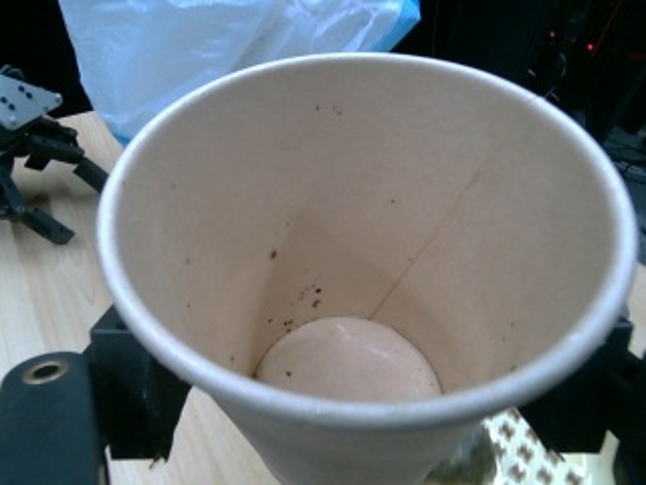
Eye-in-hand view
true distance the cup at (360, 251) to pixel (578, 441):
7.1 cm.
the cup at (360, 251) camera depth:
13.1 cm.
true distance pixel (503, 75) to pixel (99, 342):
182.4 cm.
